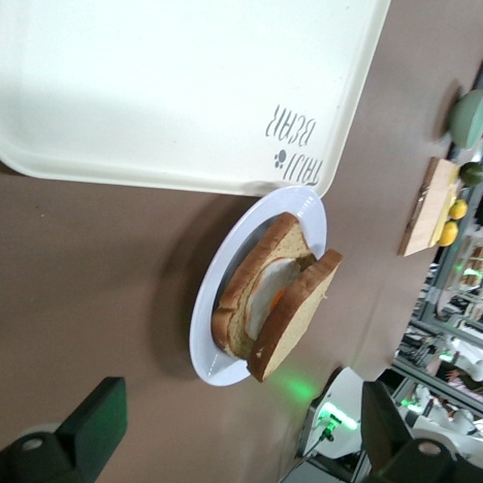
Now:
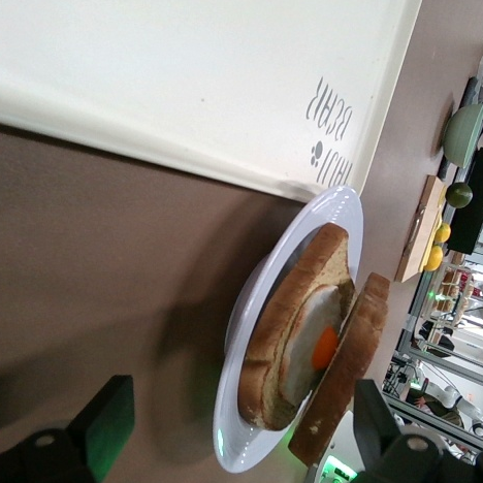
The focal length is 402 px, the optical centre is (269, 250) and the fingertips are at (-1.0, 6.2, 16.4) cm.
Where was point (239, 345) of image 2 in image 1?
[206, 294]
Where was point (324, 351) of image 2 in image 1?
[275, 304]
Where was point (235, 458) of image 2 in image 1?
[213, 374]
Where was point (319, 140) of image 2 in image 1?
[282, 149]
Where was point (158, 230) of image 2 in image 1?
[149, 223]
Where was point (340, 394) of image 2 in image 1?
[274, 331]
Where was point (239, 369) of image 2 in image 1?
[210, 311]
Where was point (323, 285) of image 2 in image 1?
[280, 257]
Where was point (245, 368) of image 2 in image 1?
[216, 313]
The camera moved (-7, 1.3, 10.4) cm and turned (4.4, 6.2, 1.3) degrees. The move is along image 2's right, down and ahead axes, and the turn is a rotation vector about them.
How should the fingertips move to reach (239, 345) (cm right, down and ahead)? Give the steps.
In image 1: (206, 294)
Lens distortion: small
Without the rotation = (206, 294) rotated by (-4.4, -6.2, -1.3) degrees = (161, 329)
Parallax in x = 161 - 239 = -78 px
Pixels from centre = 161 - 269 = -108 px
Depth = (focal length * move right - pixels from centre * move ahead) / parallax = (402 * (-7) - (-108) * 10.4) / (-78) = (-2814 - (-1123.2)) / (-78) = -1690.8 / (-78) = 21.7 cm
Right of the camera = (x - centre x) * depth / focal length = (239 - 269) * 21.7 / 402 = -1.6 cm
Down from the camera = (y - centre y) * depth / focal length = (345 - 250) * 21.7 / 402 = 5.1 cm
From the fingertips = (right, down, depth) - fingertips = (-1.6, 5.1, 21.7) - (-1.0, 6.2, 16.4) = (-0.6, -1.1, 5.3) cm
Between the fingers? no
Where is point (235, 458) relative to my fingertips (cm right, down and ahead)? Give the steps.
In image 1: (213, 374)
Lens distortion: small
Without the rotation = (213, 374) rotated by (-4.4, -6.2, -1.3) degrees = (169, 414)
Parallax in x = 169 - 235 = -66 px
Pixels from centre = 169 - 269 = -100 px
Depth = (focal length * move right - pixels from centre * move ahead) / parallax = (402 * (-7) - (-100) * 10.4) / (-66) = (-2814 - (-1040)) / (-66) = -1774 / (-66) = 26.9 cm
Right of the camera ~ -2.3 cm
Down from the camera ~ 14.2 cm
From the fingertips = (right, down, depth) - fingertips = (-2.3, 14.2, 26.9) - (-1.0, 6.2, 16.4) = (-1.3, 8.0, 10.5) cm
Between the fingers? no
